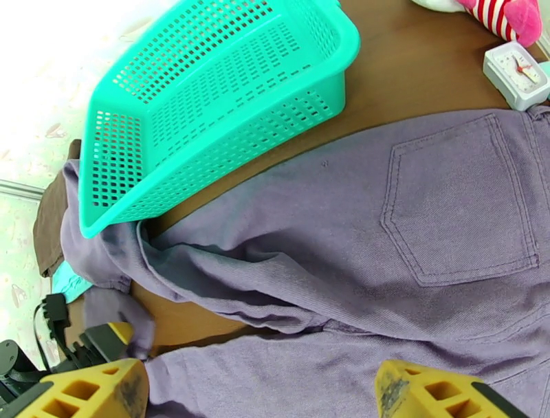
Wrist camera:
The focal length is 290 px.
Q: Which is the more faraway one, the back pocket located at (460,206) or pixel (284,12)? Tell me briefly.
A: I'd go with pixel (284,12).
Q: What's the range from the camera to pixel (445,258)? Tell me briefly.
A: Looks like 20.2cm.
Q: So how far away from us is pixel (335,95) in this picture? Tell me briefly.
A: Looks like 21.6cm.
